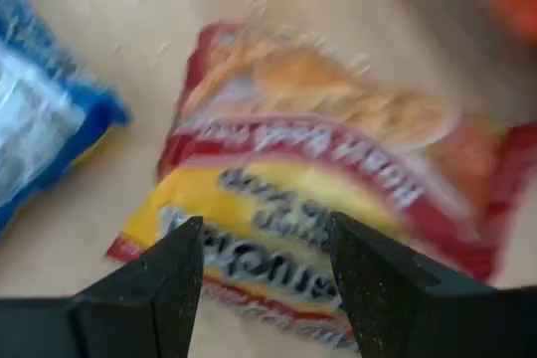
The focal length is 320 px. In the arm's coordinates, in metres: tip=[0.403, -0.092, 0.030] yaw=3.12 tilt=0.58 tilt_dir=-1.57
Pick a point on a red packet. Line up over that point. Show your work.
Red packet: at (315, 189)
Spot straight below the gripper: (265, 235)
Error right in the picture ≈ 0.017 m
Error up in the picture ≈ 0.015 m
Picture right, in the arm's axes = (cos(yaw), sin(yaw)) = (cos(3.12), sin(3.12)) = (-1.000, 0.022)
Picture up, in the arm's axes = (-sin(yaw), cos(yaw)) = (-0.022, -1.000)
Move = error right × picture right + error up × picture up = 0.017 × (-1.000, 0.022) + 0.015 × (-0.022, -1.000) = (-0.017, -0.015) m
Target = tip + move = (0.403, -0.092) + (-0.017, -0.015) = (0.386, -0.107) m
Distance to move = √((-0.017)² + (-0.015)²) = 0.023 m
Lined up before moving (within 0.02 m)? 0.023 ≥ 0.02, so no
